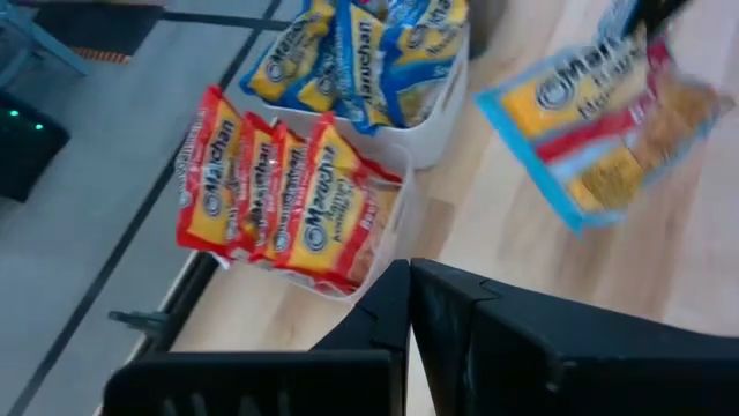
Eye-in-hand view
Input: between point 631,95 and point 66,155 which is further from camera
Output: point 66,155
Input: How far are point 692,138 and point 217,43 from each other (centimetres)?
Output: 225.6
Input: Work out whether point 121,178 or point 692,138 is the more distant one.
Output: point 121,178
